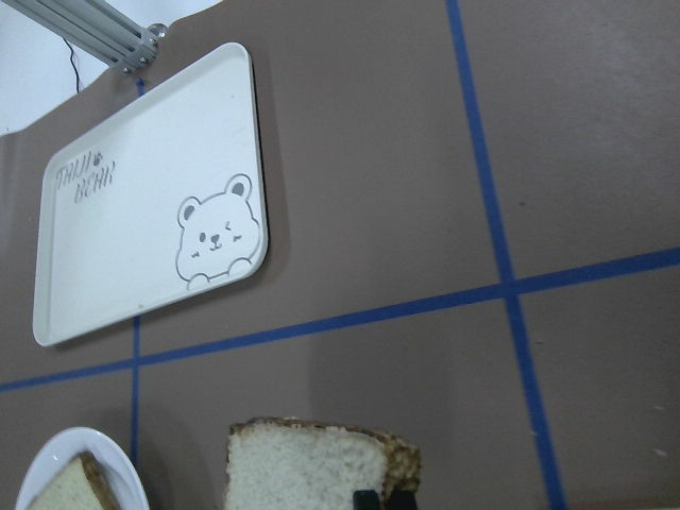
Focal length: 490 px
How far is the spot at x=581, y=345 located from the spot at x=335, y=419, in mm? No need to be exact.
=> 185 millimetres.
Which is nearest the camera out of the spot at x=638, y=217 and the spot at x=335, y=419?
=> The spot at x=638, y=217.
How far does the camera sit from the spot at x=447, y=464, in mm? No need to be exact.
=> 330 millimetres.
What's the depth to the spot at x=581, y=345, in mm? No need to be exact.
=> 307 millimetres.
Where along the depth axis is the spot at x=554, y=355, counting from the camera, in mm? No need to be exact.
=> 313 millimetres.
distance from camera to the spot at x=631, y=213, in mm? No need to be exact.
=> 310 millimetres.
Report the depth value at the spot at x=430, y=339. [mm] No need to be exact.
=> 356 millimetres.
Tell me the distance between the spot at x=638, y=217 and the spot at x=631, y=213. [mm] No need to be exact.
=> 5 millimetres.
